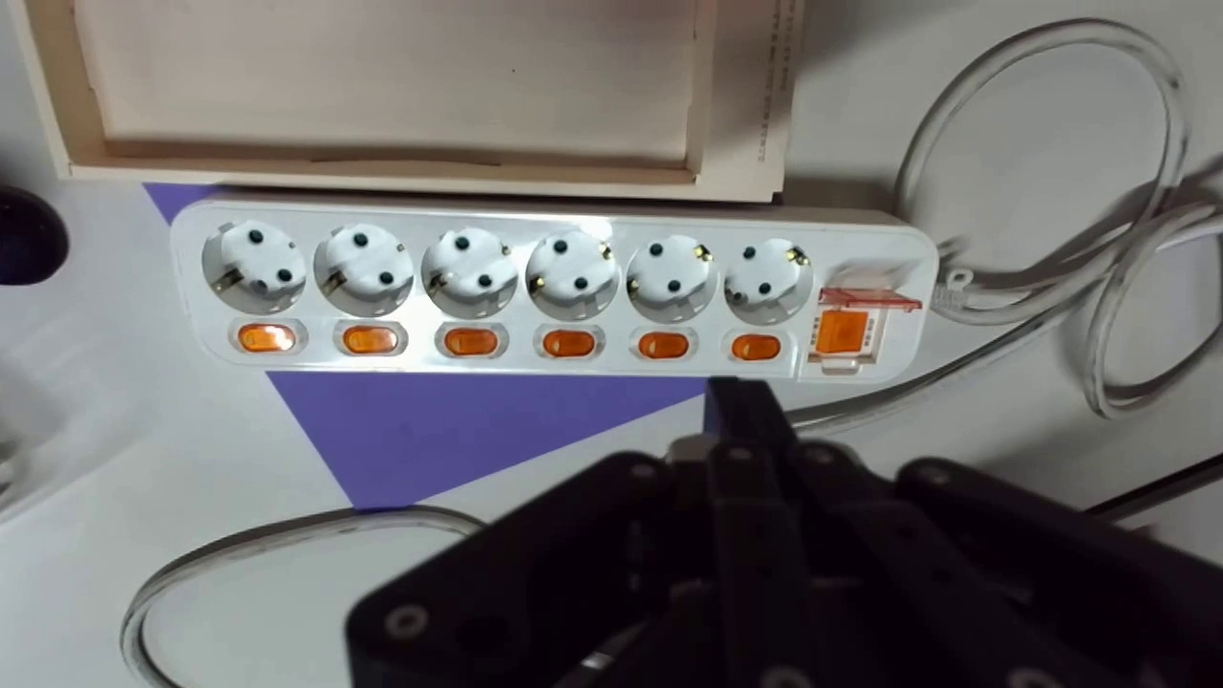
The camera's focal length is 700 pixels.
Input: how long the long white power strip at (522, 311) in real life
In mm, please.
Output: 318
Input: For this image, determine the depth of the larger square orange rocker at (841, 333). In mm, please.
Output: 317
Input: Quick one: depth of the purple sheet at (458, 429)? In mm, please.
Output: 361
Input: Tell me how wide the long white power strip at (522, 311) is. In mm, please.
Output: 72
